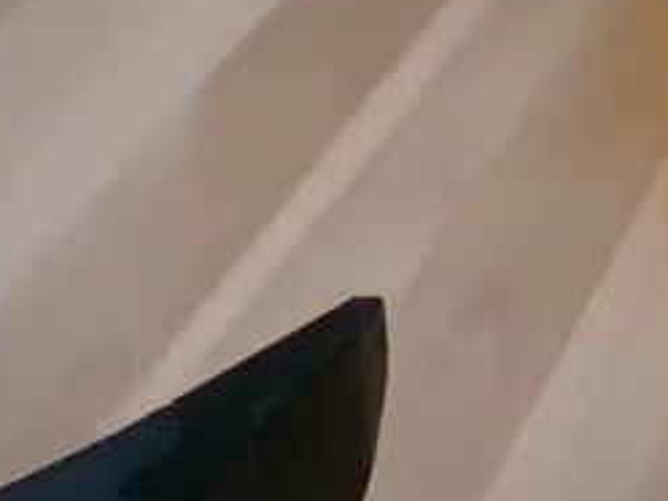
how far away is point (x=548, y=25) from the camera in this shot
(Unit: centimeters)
29.7
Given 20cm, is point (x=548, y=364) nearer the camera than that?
No.
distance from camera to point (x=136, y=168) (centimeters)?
28.1
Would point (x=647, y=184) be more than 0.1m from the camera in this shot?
Yes.
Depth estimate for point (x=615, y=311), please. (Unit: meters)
0.250
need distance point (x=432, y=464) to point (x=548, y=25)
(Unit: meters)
0.156
